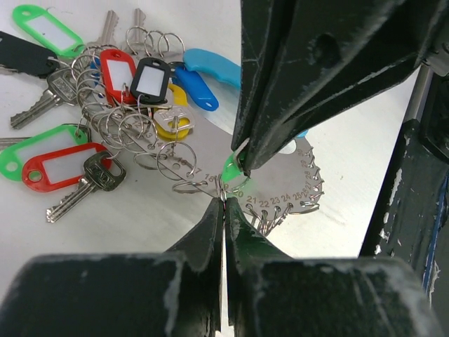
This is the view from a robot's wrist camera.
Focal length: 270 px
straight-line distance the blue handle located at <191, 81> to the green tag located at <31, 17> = 11 centimetres
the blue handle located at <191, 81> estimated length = 4 centimetres
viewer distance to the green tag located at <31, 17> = 18 centimetres
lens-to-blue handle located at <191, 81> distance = 21 centimetres
